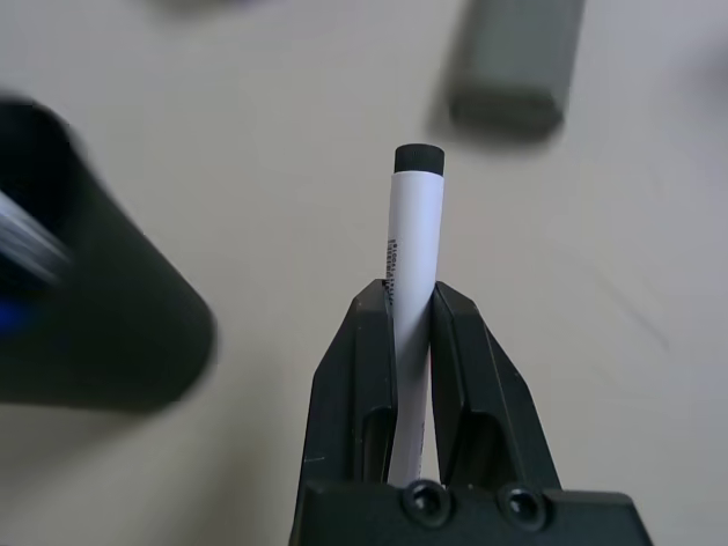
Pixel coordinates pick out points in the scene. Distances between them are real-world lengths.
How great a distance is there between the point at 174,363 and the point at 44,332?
78 millimetres

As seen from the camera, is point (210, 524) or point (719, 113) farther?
point (719, 113)

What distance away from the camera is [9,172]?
0.447ft

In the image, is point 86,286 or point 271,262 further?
point 271,262

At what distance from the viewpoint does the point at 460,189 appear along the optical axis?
0.807ft

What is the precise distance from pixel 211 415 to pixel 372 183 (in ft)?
0.469

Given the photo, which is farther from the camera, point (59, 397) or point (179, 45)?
point (179, 45)

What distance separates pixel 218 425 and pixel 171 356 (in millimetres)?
40

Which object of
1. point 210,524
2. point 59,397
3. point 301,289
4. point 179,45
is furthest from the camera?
point 179,45

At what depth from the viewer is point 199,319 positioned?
207 millimetres

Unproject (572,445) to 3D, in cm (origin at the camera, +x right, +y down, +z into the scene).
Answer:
(8.9, 7.4, 19.3)

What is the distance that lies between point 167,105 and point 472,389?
27.1cm

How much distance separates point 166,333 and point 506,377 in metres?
0.137

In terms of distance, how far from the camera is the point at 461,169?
25.1 centimetres

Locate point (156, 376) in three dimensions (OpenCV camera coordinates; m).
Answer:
(-0.084, 0.042, 0.185)

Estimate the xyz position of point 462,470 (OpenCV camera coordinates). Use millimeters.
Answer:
(19, 39, 89)

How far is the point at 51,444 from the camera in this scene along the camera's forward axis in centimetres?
20.5

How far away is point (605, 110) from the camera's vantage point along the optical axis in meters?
0.261

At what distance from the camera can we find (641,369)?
20.4cm

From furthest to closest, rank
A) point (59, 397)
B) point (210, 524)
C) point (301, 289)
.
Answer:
point (301, 289)
point (210, 524)
point (59, 397)

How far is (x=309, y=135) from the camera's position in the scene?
10.46 inches

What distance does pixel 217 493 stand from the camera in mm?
193

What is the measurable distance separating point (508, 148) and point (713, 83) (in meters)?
0.130
